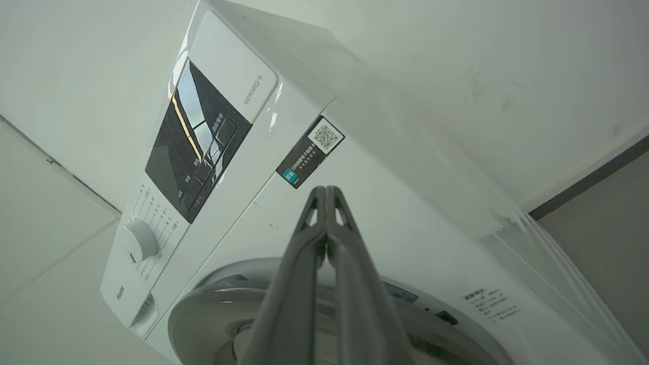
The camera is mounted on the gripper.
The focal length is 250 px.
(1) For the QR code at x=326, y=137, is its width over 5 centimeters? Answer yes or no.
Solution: no
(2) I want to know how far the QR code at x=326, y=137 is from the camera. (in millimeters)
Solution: 192 millimeters
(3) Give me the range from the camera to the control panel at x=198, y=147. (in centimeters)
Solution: 23.5 centimeters
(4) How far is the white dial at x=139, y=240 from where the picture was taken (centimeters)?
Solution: 30.7 centimeters
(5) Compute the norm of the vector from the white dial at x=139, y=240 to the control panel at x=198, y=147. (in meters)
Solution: 0.170 meters
